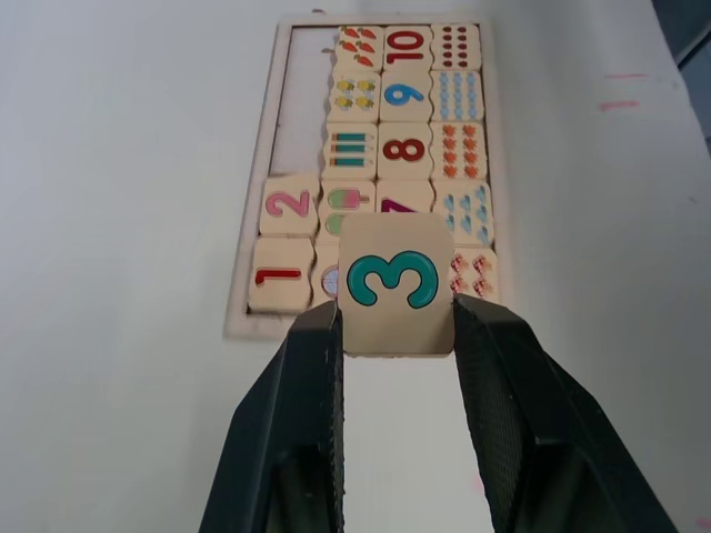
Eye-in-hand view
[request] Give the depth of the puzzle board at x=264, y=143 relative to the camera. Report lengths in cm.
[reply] 23.3 cm
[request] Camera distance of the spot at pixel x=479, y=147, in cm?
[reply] 22.4 cm
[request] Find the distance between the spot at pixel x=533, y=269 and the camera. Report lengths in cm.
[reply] 20.0 cm
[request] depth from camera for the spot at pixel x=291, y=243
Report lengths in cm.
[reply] 20.8 cm
